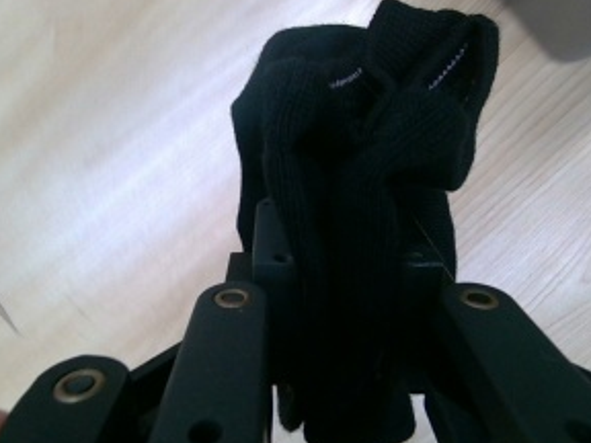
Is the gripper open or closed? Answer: The gripper is partly closed, with its jaws around a dark knitted item.
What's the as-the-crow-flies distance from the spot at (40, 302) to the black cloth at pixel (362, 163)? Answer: 22.3 cm
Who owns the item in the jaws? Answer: Can't tell from the photo.
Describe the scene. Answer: A black gripper with brass-coloured rings at its joints holds a bunched, dark knitted fabric item with small pale stitches. Behind it is a light, wood-grained surface, with part of a grey object at the top right corner.
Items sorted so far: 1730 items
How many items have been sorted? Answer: 1730 items
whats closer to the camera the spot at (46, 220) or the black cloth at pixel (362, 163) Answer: the black cloth at pixel (362, 163)
